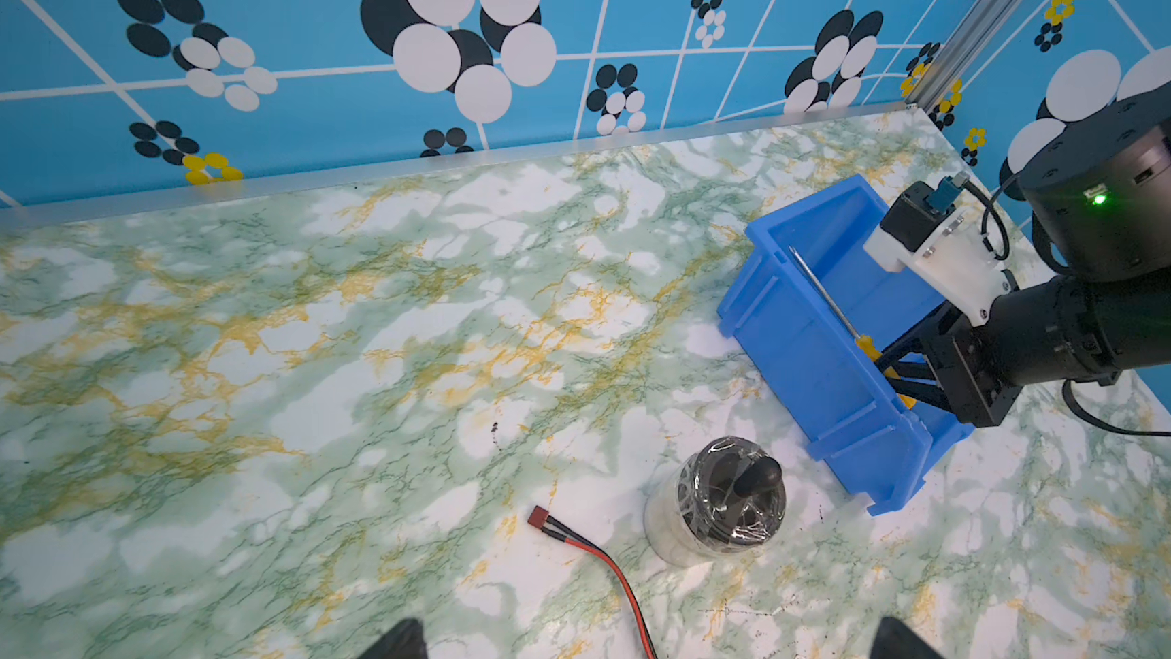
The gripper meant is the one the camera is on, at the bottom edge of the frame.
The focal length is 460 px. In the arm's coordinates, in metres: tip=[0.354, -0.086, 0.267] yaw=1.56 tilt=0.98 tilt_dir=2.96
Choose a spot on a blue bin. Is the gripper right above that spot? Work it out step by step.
Blue bin: at (878, 440)
Where the gripper would land: (545, 644)
Gap right in the image ≈ 0.246 m
Gap up in the image ≈ 0.133 m
Image right, in the arm's axes = (cos(yaw), sin(yaw)) = (cos(1.56), sin(1.56)) = (0.011, 1.000)
Image up, in the arm's axes = (-sin(yaw), cos(yaw)) = (-1.000, 0.011)
Move = gap right * image right + gap up * image up = 0.246 * (0.011, 1.000) + 0.133 * (-1.000, 0.011) = (-0.130, 0.247) m
New position = tip + move = (0.354, -0.086) + (-0.130, 0.247) = (0.224, 0.161) m
Length of the move = sqrt((-0.130)^2 + 0.247^2) = 0.279 m
Lined up (within 0.02 m)? 0.279 >= 0.02, so no
